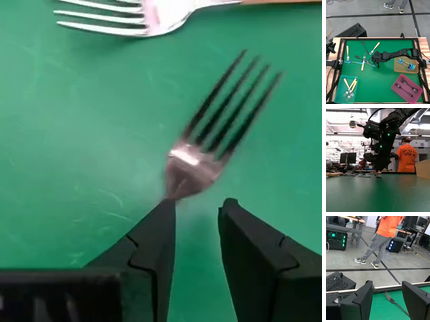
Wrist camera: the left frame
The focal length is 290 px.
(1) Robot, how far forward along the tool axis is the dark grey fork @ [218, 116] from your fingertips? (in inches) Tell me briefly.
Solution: The dark grey fork @ [218, 116] is 1.8 inches ahead.
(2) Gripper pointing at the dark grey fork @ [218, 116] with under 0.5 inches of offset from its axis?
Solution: Nope
